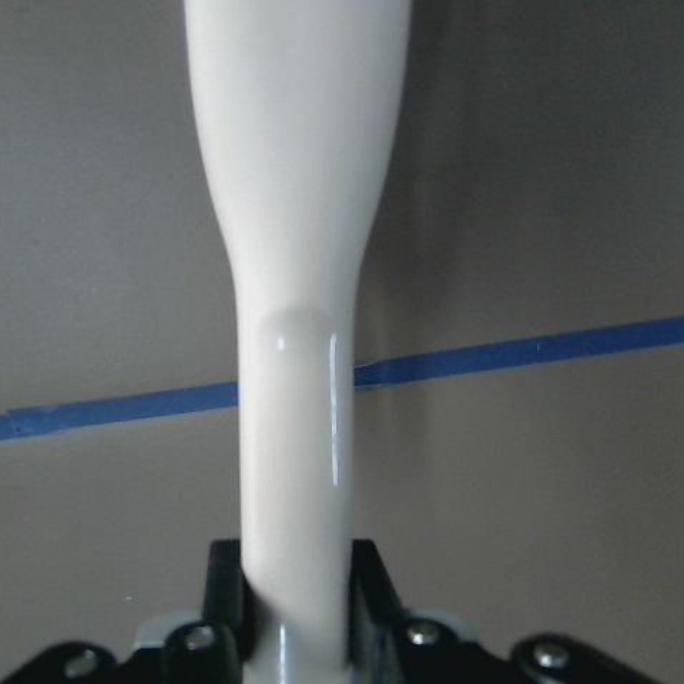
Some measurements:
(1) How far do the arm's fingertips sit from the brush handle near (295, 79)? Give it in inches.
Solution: 4.5 inches
